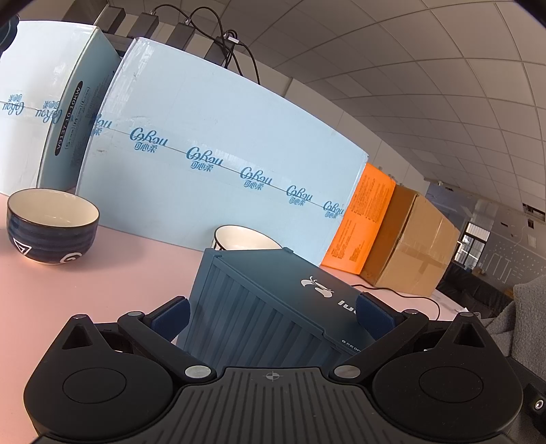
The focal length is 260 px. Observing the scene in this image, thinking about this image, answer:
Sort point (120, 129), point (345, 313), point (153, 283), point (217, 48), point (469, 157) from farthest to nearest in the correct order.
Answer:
point (469, 157) > point (217, 48) > point (120, 129) > point (153, 283) > point (345, 313)

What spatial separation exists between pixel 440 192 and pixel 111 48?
6.742 metres

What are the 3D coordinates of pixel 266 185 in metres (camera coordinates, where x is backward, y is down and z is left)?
(-0.418, -0.083, 0.010)

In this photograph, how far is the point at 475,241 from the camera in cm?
453.9

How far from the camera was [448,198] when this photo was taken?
16.796ft

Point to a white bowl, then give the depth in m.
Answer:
[244,237], 0.418 m

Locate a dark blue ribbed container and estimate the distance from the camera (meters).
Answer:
(273,301), 0.130 meters

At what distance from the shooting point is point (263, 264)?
170 mm

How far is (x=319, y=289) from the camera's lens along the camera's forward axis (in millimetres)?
165

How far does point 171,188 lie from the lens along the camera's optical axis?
1.162 ft

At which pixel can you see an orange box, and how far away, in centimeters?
[369, 214], 66.2 centimeters

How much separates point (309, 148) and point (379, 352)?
0.404 metres

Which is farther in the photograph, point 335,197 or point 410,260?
point 410,260

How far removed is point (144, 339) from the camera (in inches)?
2.97

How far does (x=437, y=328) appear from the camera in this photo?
8.4 cm

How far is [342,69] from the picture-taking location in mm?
2879

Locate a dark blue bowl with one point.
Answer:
[51,225]

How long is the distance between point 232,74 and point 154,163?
0.581 feet

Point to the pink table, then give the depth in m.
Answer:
(102, 273), 0.231 m

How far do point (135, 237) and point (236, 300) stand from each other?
0.284 m

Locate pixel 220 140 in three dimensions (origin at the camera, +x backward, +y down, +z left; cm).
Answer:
(-35.8, -14.3, 7.8)

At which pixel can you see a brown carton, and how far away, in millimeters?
(416,239), 661 millimeters

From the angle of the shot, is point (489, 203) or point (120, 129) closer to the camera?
point (120, 129)
